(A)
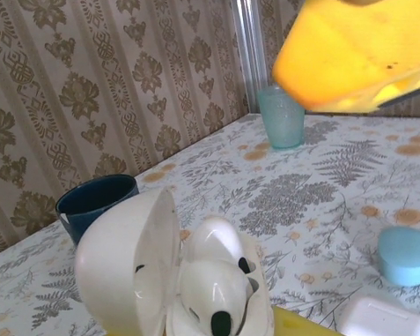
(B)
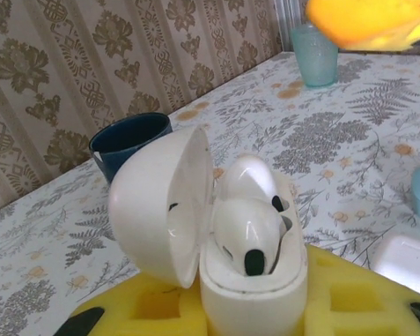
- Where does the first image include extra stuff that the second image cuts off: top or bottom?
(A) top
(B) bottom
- (A) top
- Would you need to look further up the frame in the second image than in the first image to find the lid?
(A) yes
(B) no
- (A) yes
